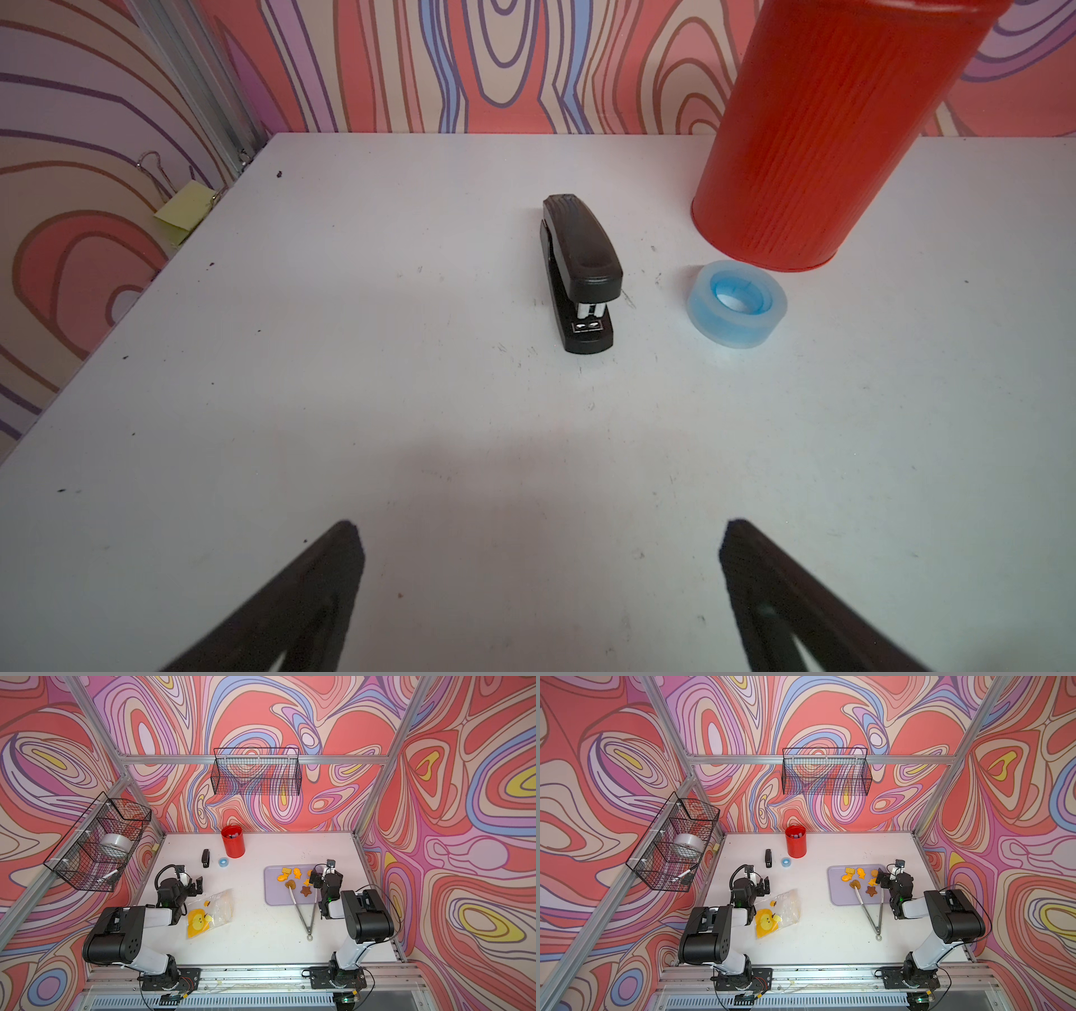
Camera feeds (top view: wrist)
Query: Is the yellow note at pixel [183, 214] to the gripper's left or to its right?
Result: left
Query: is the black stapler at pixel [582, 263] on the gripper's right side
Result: yep
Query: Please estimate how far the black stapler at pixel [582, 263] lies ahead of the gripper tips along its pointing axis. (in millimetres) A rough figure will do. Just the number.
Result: 124
